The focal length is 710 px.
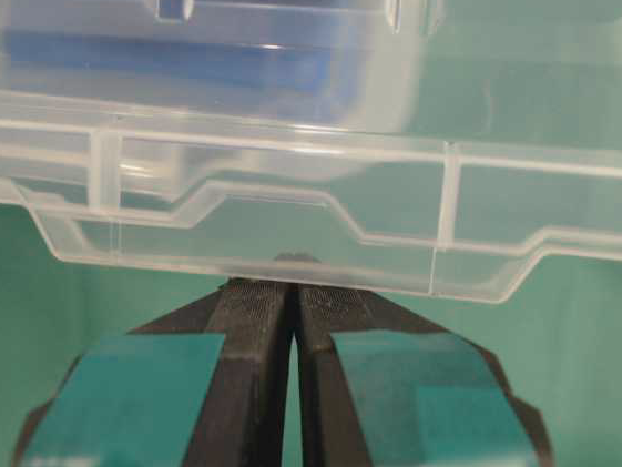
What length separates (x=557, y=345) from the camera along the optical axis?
1.219 ft

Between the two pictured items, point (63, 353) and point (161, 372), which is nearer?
point (161, 372)

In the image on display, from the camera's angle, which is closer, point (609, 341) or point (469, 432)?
point (469, 432)

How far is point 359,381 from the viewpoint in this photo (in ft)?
0.264

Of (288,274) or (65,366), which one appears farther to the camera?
(65,366)

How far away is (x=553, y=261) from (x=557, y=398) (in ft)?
0.244

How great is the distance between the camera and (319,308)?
11.3 centimetres

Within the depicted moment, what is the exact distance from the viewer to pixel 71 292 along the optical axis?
0.364 meters

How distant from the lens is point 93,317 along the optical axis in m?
0.367

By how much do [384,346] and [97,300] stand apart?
0.992 feet

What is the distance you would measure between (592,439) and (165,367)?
0.355m

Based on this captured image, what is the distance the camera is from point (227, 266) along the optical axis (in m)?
0.125

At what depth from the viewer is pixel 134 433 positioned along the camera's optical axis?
68 millimetres

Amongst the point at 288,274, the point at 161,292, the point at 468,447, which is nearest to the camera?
the point at 468,447

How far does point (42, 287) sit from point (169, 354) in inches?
12.03

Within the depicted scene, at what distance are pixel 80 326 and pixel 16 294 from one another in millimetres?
38

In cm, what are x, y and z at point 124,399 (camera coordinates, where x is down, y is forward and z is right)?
(1.8, 7.3, -2.0)

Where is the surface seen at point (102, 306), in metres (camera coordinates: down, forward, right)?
(0.038, 0.366, -0.109)

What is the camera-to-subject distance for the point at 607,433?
37.9 cm

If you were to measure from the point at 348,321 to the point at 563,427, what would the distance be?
315mm

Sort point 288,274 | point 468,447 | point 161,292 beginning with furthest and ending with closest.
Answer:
1. point 161,292
2. point 288,274
3. point 468,447

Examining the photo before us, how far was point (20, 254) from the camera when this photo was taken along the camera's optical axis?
360mm

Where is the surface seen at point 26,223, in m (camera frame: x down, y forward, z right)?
(-0.005, 0.357, -0.147)
